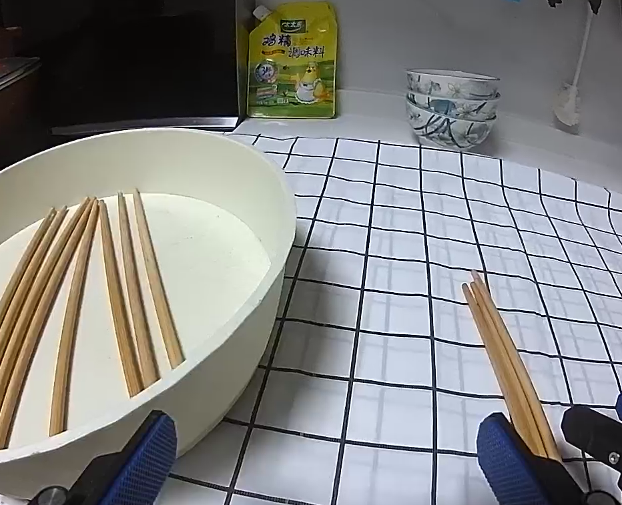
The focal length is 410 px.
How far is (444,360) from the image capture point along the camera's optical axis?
231 mm

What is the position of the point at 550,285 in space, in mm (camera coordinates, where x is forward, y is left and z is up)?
(292, -195, -22)

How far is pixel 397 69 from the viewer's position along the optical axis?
54.7 centimetres

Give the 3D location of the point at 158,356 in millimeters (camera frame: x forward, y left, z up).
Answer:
(199, 80, -53)

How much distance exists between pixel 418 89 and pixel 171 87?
34.0cm

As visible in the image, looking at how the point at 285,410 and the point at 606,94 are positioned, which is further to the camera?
the point at 606,94

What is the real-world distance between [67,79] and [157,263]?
0.497 meters

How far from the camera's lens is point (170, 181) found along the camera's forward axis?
32.7 cm

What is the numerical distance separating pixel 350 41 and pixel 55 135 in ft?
1.649

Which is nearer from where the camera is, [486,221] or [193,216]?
[193,216]

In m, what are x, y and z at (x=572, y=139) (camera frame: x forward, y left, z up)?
(0.535, -0.406, 0.192)

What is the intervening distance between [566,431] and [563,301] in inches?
6.45

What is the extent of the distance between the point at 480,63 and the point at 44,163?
0.555 m

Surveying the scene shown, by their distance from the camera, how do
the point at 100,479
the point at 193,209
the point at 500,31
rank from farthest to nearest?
the point at 500,31, the point at 193,209, the point at 100,479

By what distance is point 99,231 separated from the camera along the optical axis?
29.1cm

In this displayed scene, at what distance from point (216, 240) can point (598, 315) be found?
0.301m

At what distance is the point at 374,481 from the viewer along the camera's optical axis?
169 mm

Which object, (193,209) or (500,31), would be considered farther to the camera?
(500,31)

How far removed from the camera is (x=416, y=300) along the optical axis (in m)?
0.273

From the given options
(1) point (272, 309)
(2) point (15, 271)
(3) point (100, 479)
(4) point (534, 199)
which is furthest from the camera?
(4) point (534, 199)

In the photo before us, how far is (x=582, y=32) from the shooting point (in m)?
0.440

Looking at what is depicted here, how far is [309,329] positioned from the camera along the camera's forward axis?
0.250 m

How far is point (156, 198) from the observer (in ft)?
1.080
